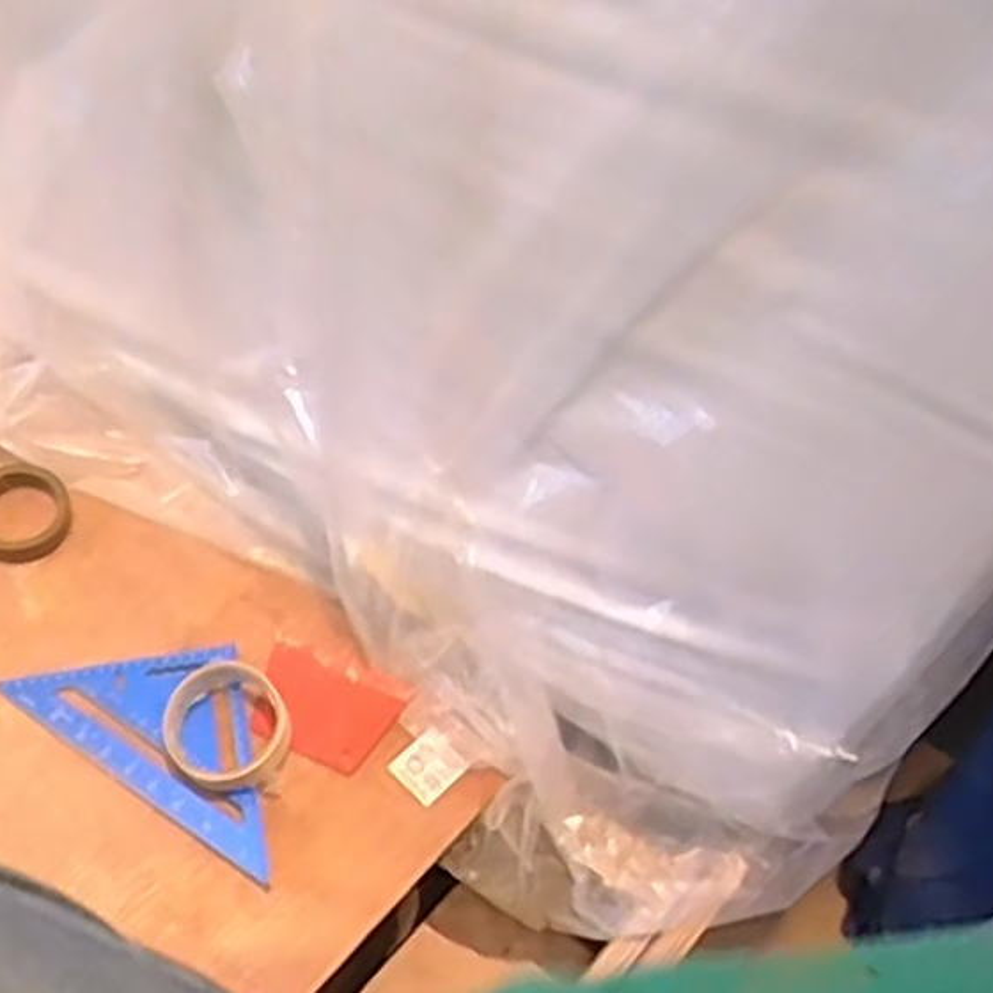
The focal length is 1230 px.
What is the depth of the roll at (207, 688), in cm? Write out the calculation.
Edge pixels: (226, 659), (226, 794)
True span ≈ 9.7 cm
Span in pixels = 794 − 659 = 135 px
Distance = focal length × true span ÷ span in pixels = 1230 × 9.7 ÷ 135 = 88.4 cm
